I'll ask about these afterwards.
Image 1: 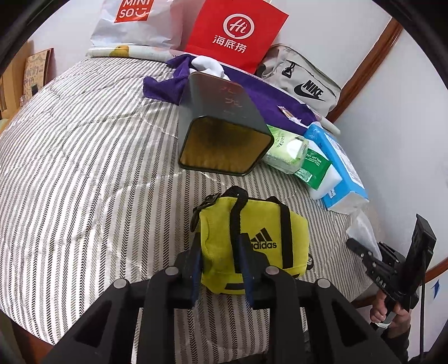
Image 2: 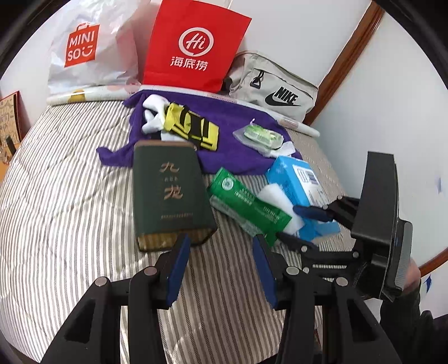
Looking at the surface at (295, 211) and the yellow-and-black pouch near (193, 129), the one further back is the yellow-and-black pouch near (193, 129).
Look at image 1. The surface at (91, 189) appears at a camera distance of 114 mm.
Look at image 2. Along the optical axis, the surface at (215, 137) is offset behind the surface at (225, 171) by 49 mm.
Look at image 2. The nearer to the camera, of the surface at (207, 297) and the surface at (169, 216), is the surface at (169, 216).
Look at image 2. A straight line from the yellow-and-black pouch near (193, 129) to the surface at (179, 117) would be 33 mm long.
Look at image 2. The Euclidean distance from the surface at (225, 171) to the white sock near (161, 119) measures 133 mm.
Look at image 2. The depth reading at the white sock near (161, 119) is 247 mm.
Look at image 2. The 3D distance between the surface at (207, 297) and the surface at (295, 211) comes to 161 mm.
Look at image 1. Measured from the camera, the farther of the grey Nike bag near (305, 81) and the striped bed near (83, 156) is the grey Nike bag.
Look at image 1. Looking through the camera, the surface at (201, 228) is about 113 mm away.
